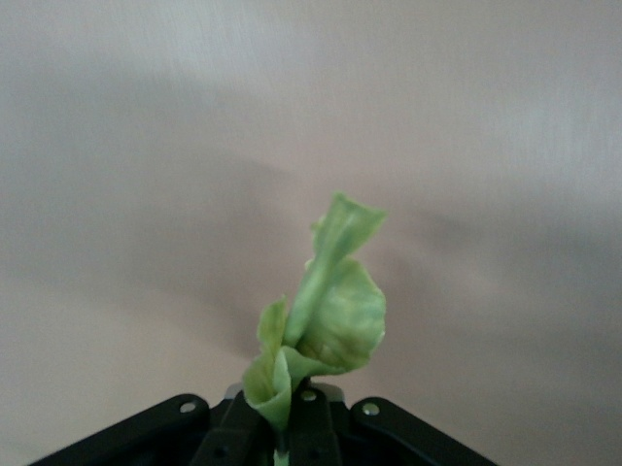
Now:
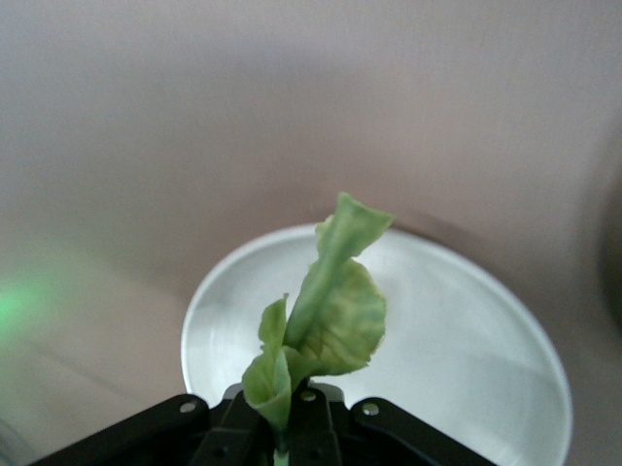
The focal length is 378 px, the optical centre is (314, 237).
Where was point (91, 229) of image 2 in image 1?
out of view
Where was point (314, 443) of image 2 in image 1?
on the gripper
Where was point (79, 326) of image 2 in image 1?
out of view
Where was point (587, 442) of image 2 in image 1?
out of view
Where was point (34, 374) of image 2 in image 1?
out of view
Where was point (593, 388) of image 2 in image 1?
out of view
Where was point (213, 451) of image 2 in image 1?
on the gripper
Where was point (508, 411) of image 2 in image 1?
out of view
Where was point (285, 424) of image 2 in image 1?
on the gripper
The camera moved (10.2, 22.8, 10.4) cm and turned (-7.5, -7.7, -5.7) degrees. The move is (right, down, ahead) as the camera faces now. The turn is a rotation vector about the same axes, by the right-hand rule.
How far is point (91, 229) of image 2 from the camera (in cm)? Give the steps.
Same point in image 1: out of view, so can't triangulate
Depth by eye ≈ 23.1 cm
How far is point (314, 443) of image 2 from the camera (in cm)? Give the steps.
Same point in image 1: it moves with the camera, so can't triangulate
Depth by eye ≈ 9.1 cm
